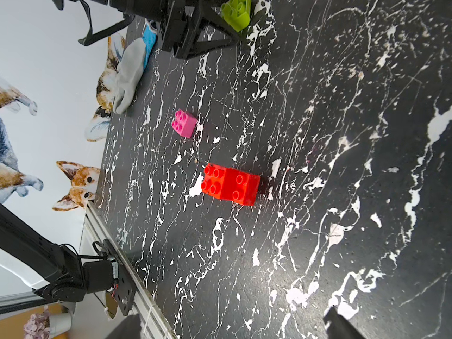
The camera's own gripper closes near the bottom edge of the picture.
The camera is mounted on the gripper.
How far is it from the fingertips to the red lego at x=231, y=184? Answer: 167 millimeters
